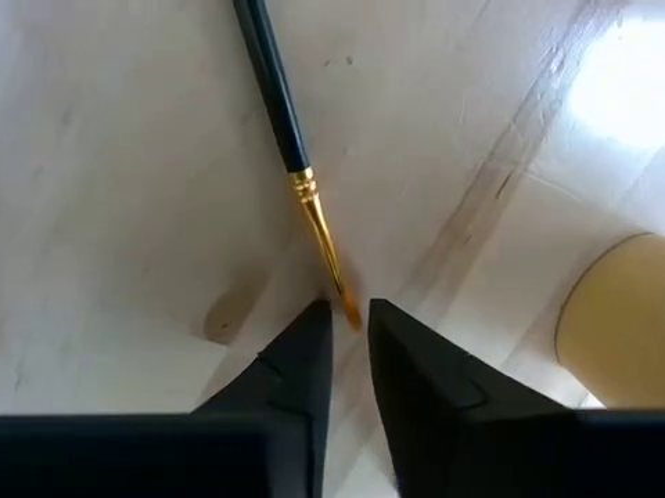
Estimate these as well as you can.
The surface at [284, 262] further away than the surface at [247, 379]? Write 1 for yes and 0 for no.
1

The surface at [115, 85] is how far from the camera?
0.075 m

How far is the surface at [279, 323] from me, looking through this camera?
0.107 m

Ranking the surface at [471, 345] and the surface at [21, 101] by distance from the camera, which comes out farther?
the surface at [471, 345]

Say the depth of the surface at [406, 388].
0.077 m

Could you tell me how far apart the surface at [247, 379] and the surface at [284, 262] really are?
0.038 m

